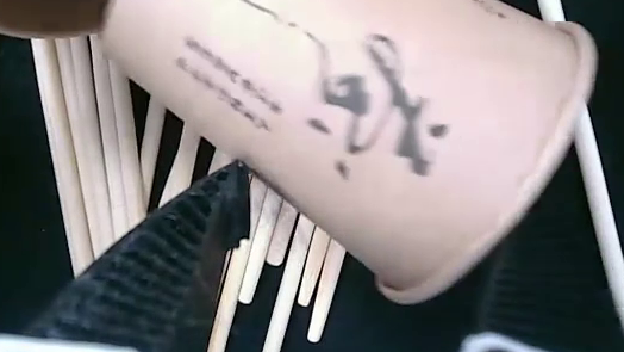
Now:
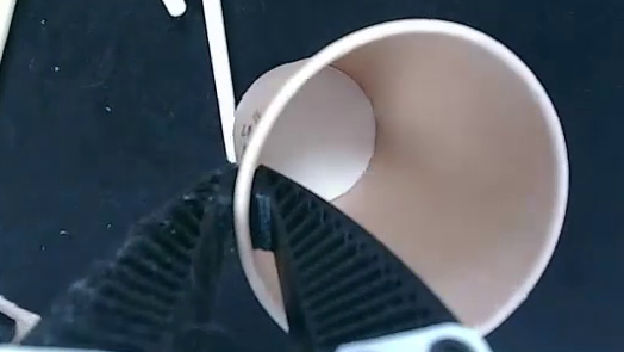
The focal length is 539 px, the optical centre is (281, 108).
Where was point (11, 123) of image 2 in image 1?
[357, 303]
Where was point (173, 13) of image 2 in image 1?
hidden
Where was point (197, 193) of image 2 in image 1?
on the gripper
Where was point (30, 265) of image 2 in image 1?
out of view
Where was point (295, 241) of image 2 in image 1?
on the gripper
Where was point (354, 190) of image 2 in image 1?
out of view
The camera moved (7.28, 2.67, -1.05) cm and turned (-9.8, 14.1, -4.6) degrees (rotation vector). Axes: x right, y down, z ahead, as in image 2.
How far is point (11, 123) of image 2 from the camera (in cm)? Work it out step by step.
In image 1: (357, 303)
Lens distortion: small
Without the rotation = (357, 303) rotated by (9.8, -14.1, 4.6) degrees = (211, 203)
Parallax in x = 211 − 11 = 200 px
Pixels from centre = 211 − 281 = -70 px
Depth = (focal length × move right − pixels from centre × move ahead) / parallax = (539 × 7.28 − (-70) × (-1.05)) / 200 = (3923.92 − 73.5) / 200 = 3850.42 / 200 = 19.3 cm
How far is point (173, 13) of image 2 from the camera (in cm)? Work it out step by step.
In image 1: hidden, so can't triangulate
Depth ≈ 19.1 cm
